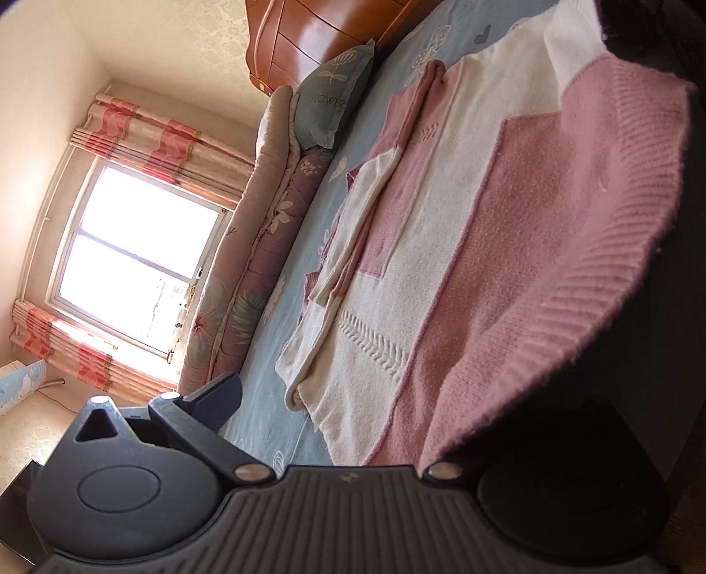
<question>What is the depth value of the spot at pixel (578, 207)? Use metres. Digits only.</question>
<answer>0.122</answer>
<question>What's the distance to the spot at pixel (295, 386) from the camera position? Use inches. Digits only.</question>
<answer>14.0</answer>
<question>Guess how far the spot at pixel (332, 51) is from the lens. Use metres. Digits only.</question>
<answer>0.984</answer>
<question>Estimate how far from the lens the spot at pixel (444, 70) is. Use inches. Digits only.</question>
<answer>13.5</answer>
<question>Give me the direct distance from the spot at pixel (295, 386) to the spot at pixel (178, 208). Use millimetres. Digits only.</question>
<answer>2583</answer>
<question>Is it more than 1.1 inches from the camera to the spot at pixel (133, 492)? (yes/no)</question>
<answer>Yes</answer>
